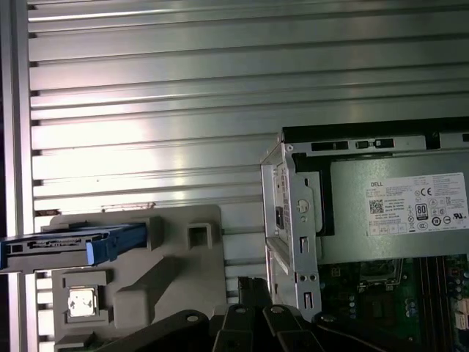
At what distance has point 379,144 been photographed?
20.9 cm

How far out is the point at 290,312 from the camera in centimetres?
11.1

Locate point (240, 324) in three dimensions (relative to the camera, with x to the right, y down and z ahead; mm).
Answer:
(2, 49, 97)

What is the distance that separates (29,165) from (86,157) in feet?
0.247

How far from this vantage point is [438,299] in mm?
347

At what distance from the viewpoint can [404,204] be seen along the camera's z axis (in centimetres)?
21.7

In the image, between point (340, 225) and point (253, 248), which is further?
point (253, 248)

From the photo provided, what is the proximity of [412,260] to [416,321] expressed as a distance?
7.3 cm

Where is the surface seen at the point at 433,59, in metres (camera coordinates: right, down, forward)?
(0.268, -0.162, 0.385)

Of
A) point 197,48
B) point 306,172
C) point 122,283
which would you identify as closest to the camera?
point 306,172

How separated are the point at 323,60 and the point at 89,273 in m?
0.405

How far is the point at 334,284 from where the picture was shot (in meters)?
0.348

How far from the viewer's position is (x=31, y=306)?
1.200 feet

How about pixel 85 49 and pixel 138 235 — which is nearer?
pixel 138 235

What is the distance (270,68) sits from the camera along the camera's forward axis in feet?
1.260

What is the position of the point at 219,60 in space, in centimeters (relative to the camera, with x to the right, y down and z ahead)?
(-2.0, -16.0, 38.4)

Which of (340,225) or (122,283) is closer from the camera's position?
(340,225)

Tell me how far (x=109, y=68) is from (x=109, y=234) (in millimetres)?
248

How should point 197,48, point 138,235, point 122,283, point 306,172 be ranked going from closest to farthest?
point 306,172, point 138,235, point 122,283, point 197,48

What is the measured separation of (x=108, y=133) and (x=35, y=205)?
133mm

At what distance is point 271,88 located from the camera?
38.3 cm

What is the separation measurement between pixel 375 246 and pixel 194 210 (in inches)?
8.63

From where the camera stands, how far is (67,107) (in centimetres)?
38.0
